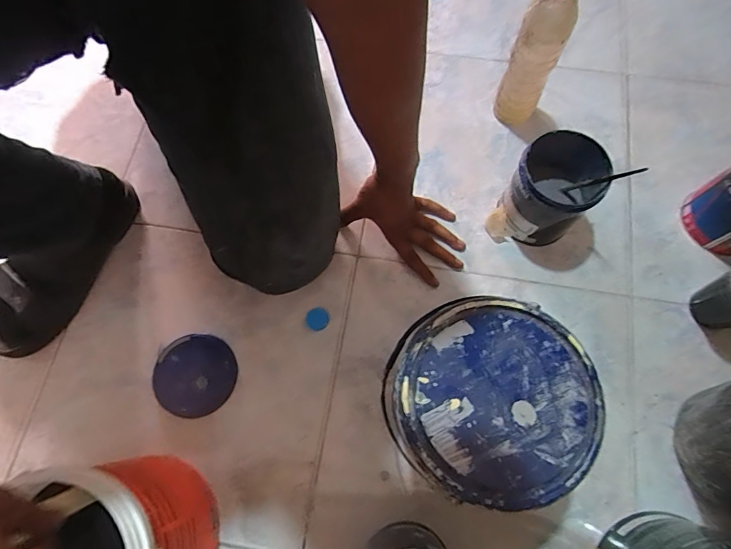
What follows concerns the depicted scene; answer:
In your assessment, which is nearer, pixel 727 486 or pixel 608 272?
pixel 727 486

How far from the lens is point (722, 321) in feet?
1.718

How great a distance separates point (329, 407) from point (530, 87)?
513mm

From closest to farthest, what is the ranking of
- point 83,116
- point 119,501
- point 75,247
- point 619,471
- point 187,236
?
point 119,501 < point 619,471 < point 75,247 < point 187,236 < point 83,116

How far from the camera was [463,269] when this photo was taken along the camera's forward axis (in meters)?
0.609

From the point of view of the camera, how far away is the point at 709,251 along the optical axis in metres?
0.575

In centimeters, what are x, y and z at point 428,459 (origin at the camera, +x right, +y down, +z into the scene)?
(5.3, 15.4, 35.1)

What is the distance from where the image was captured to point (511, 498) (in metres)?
0.341

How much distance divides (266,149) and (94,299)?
37.2 cm

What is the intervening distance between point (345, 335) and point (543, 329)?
283mm

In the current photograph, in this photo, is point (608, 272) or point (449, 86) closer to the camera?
point (608, 272)

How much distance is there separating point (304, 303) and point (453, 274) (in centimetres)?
21.6

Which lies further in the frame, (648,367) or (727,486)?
(648,367)

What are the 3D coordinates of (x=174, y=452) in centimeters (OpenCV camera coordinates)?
(-24.7, 23.0, 54.6)

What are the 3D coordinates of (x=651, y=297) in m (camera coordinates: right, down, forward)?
(0.390, 0.031, 0.573)

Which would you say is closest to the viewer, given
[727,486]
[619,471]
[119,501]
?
[119,501]

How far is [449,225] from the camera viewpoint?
62.7 centimetres

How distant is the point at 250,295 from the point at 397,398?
321 millimetres

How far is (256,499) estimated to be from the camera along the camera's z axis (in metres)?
0.528

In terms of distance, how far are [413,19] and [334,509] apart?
20.83 inches

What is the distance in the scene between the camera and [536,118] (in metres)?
0.675

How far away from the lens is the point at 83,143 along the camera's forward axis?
69.9cm

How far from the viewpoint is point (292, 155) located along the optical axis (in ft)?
1.555
